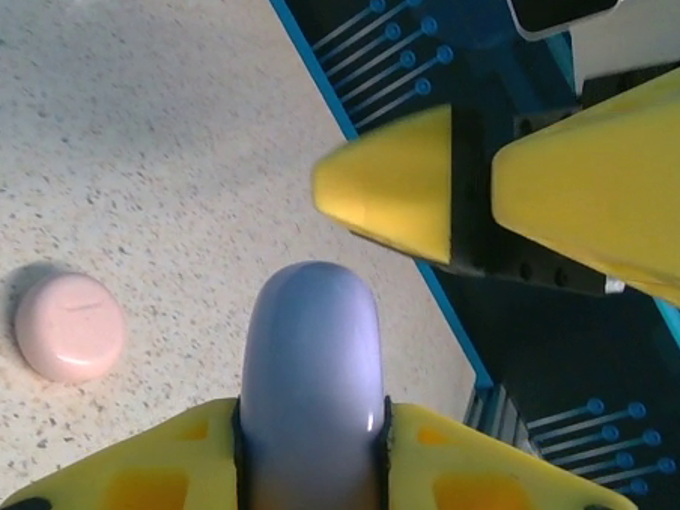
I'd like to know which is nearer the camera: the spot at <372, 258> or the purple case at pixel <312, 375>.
It's the purple case at pixel <312, 375>.
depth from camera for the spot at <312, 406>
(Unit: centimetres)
Roughly 7.6 cm.
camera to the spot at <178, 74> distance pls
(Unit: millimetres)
Roughly 425 mm from the viewpoint.
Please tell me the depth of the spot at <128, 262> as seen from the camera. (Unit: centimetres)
31.1 cm, roughly.
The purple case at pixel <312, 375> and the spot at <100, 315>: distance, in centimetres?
Estimated: 20.8 cm.
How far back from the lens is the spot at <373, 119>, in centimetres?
Looks like 70.7 cm.
